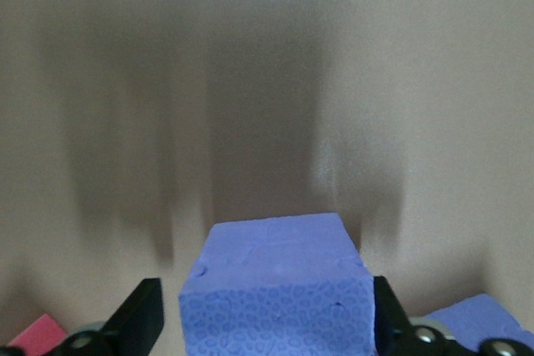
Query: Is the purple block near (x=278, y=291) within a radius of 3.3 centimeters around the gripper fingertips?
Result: No
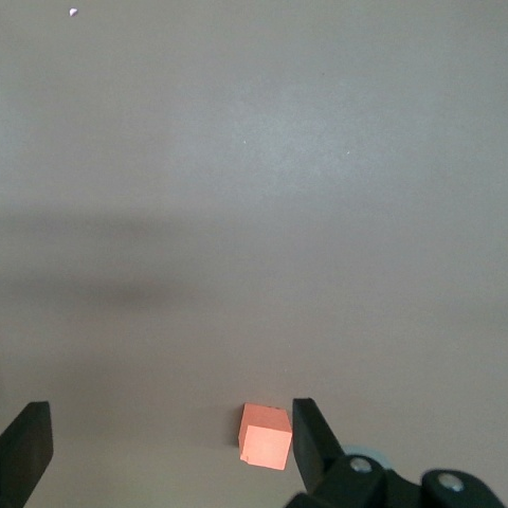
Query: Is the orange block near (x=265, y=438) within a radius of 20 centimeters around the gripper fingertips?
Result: No
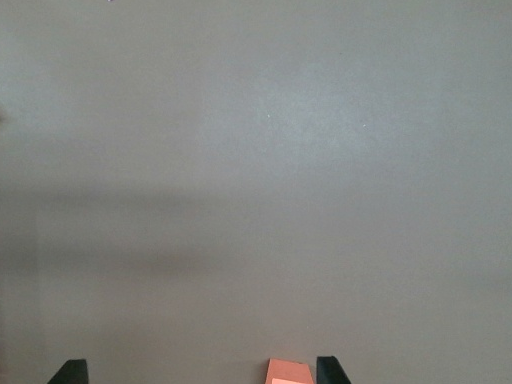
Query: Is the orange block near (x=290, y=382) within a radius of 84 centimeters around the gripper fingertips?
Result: Yes
